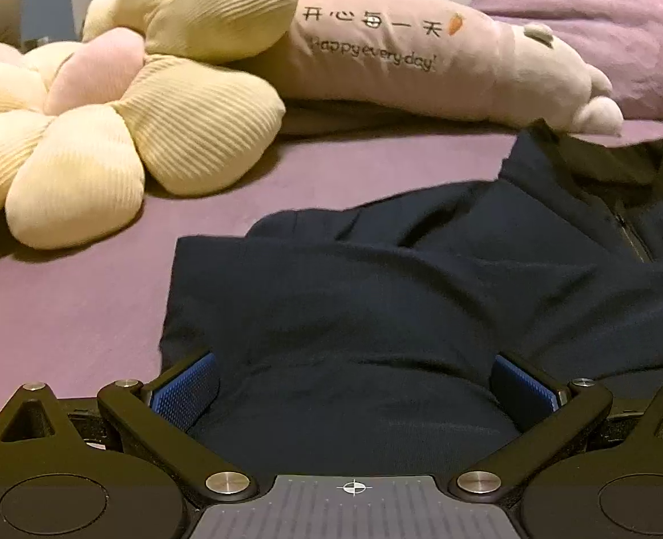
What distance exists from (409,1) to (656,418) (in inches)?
19.30

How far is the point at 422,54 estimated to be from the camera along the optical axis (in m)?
0.405

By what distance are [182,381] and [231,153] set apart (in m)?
0.296

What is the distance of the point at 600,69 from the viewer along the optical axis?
1.566 feet

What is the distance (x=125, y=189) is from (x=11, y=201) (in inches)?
4.60

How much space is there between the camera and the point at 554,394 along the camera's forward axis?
96mm

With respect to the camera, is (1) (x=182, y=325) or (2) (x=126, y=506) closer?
(2) (x=126, y=506)

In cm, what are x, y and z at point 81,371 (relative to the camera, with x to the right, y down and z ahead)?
(-14.2, 5.8, 20.6)

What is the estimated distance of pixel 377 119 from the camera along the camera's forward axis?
1.589 ft

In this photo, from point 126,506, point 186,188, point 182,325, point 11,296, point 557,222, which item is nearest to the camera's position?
point 126,506

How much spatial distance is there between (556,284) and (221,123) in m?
0.315

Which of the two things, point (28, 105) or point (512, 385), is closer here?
point (512, 385)

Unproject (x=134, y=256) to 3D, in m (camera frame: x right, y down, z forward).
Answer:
(-0.152, -0.010, 0.305)

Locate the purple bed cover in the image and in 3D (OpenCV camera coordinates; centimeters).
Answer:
(38, 313), at (-21.1, 3.3, 25.3)

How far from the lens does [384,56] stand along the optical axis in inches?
16.17

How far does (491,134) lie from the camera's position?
17.47 inches

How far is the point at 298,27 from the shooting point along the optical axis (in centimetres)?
40.8

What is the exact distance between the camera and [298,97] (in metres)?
0.466
